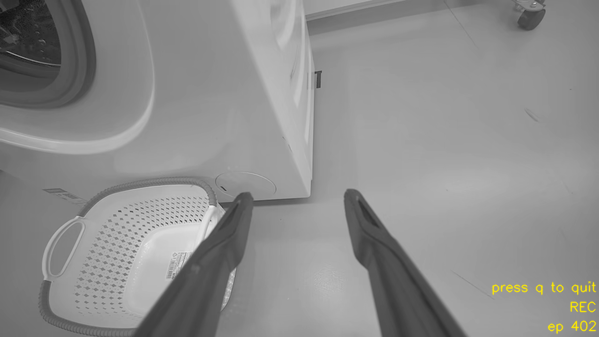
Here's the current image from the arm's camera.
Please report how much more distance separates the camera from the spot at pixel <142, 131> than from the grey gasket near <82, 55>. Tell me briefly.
Roughly 7.2 cm.
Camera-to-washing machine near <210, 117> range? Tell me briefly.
26.9 cm from the camera.
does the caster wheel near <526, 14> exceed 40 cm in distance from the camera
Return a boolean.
True
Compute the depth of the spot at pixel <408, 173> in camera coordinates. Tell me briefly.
The depth is 44.7 cm.
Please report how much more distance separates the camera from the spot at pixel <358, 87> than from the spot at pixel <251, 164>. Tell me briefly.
27.3 cm more distance.
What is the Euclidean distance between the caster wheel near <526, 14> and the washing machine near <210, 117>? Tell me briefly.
Straight line: 86.1 cm.
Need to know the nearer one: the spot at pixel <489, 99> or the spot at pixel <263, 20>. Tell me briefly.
The spot at pixel <263, 20> is nearer the lens.
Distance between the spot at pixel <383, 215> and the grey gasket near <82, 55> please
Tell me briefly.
Somewhere around 46.4 cm.
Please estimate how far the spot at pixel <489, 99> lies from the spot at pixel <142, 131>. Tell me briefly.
approx 67.0 cm
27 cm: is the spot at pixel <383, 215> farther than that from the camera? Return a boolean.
True
